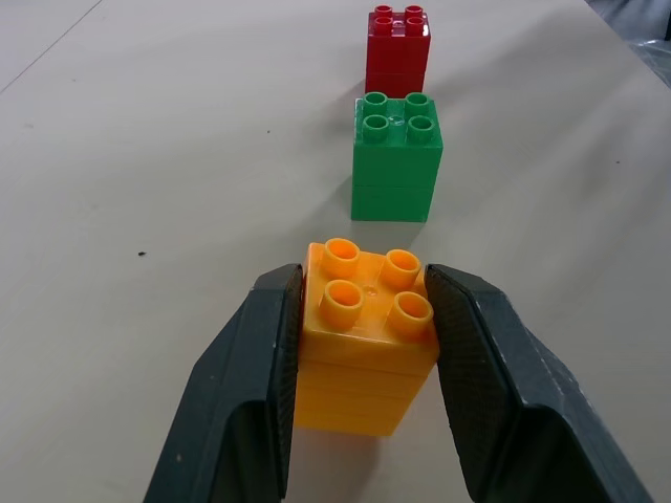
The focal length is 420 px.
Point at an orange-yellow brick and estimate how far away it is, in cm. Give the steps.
Location: (364, 342)
Edges: (301, 333), (437, 344)
Span in the image = sqrt((437 - 301)^2 + (344 - 333)^2) = 136 px
Physical span: about 3.0 cm
Distance = focal length * physical span / span in the image = 420 * 3.0 / 136 = 9.3 cm
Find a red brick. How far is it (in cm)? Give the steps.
Location: (397, 47)
Edges: (366, 50), (428, 53)
Span in the image = sqrt((428 - 366)^2 + (53 - 50)^2) = 62 px
Physical span: about 3.1 cm
Distance = focal length * physical span / span in the image = 420 * 3.1 / 62 = 21.0 cm
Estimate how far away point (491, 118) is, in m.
0.212
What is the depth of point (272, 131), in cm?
21.3
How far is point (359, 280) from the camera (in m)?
0.101
